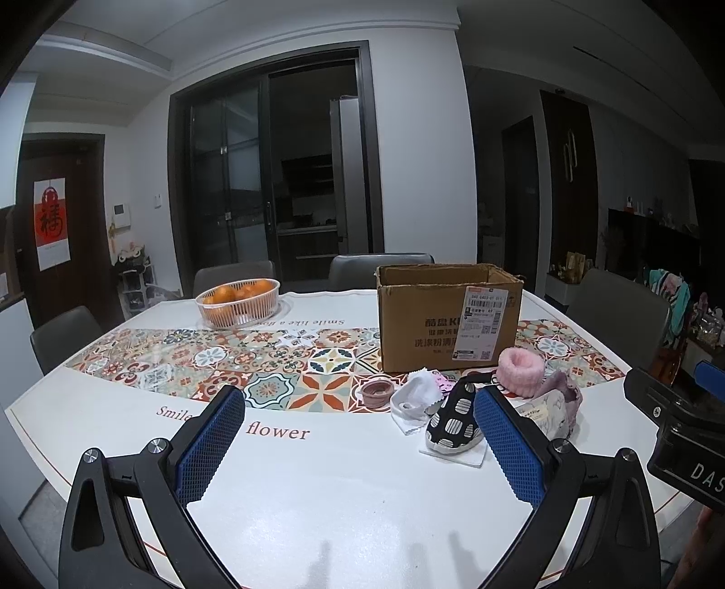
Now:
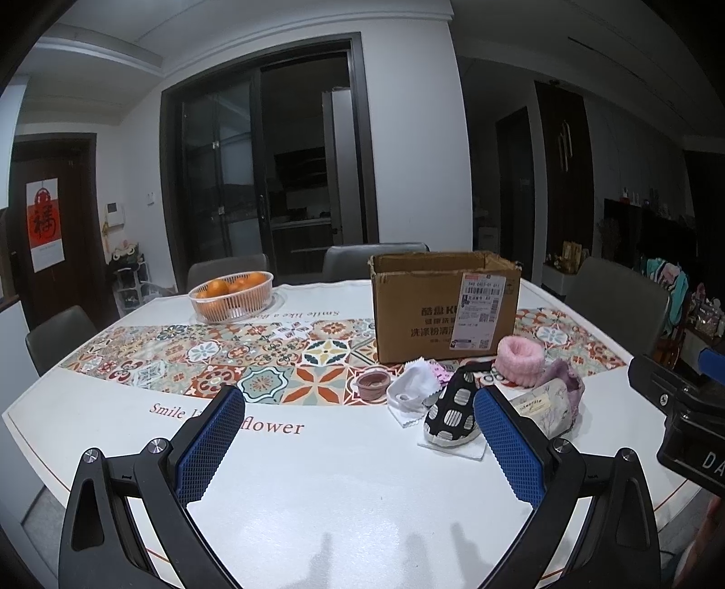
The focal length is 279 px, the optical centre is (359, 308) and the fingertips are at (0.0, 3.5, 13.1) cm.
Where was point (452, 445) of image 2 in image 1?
[453, 452]
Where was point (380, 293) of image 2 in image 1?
[385, 304]
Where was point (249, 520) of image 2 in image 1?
[253, 520]
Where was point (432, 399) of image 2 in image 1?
[434, 408]
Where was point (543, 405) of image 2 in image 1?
[542, 415]
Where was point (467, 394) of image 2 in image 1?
[468, 404]
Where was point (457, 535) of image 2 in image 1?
[455, 544]
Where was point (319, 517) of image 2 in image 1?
[323, 516]
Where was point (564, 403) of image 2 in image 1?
[561, 413]
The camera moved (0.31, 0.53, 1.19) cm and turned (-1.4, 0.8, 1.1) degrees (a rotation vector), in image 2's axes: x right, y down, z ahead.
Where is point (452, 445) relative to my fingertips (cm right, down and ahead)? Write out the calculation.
Same point in image 1: (453, 452)
Lens distortion: too large to triangulate
Depth ≈ 25.9 cm
Right of the camera ≈ 9.9 cm
Down from the camera ≈ 14.5 cm
Offset = (right, down, depth) - fingertips = (9.9, 14.5, 25.9) - (0.0, 3.5, 13.1) = (9.9, 11.0, 12.8) cm
Between the fingers? no
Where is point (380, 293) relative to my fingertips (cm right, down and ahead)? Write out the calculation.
Same point in image 1: (385, 304)
Lens distortion: small
With the camera's turn undone = (385, 304) rotated by (1.4, -0.8, -1.1) degrees = (381, 297)
Parallax in y = 297 - 293 = 4 px, too small to triangulate
Depth ≈ 39.1 cm
Right of the camera = (x - centre x) · depth / focal length = (380 - 359) · 39.1 / 279 = 2.9 cm
Down from the camera = (y - centre y) · depth / focal length = (293 - 308) · 39.1 / 279 = -2.1 cm
Offset = (right, down, depth) - fingertips = (2.9, -2.1, 39.1) - (0.0, 3.5, 13.1) = (2.9, -5.6, 26.0) cm
Between the fingers? no
